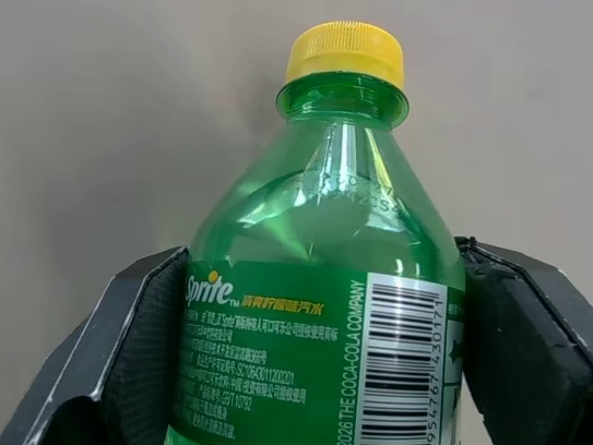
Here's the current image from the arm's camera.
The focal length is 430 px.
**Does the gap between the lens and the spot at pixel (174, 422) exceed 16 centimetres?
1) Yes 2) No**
2

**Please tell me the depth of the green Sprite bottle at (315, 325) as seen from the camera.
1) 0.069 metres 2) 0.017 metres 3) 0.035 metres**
1

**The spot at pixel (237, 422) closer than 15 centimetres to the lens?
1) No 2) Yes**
2

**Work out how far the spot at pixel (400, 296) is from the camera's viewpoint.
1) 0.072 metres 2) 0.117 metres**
1

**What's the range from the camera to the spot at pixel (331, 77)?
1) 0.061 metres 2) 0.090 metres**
2

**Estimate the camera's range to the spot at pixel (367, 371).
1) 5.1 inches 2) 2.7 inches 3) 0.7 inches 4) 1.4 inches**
2

